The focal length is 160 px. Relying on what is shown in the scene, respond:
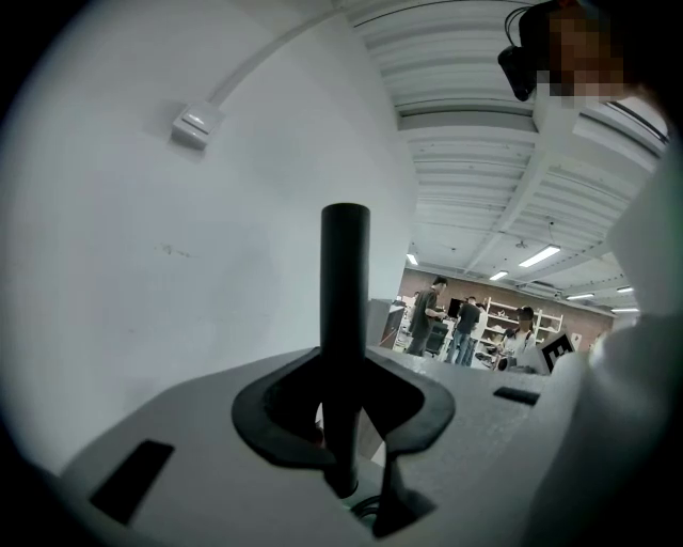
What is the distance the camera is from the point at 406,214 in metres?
1.598

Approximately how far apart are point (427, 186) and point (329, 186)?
2.145 m

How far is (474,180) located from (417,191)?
0.768 m

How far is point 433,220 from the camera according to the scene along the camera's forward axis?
2.892m

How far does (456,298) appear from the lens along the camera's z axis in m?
4.672

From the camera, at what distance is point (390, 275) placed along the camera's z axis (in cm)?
146.7

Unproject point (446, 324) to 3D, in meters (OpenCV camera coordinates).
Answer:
(2.015, 1.012, 2.720)

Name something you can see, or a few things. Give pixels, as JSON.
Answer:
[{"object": "nozzle", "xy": [344, 299]}]

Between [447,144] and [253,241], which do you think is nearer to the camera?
[253,241]

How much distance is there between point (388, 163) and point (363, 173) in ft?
1.473

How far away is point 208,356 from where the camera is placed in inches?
13.22

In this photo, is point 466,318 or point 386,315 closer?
point 386,315

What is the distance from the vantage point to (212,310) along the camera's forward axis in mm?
343

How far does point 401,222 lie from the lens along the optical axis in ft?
4.943

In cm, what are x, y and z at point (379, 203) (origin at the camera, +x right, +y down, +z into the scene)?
(24.8, -45.9, 101.7)

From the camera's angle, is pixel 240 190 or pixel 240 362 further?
pixel 240 362

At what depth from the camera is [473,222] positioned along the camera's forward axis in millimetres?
2378

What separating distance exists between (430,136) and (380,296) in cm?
158.8
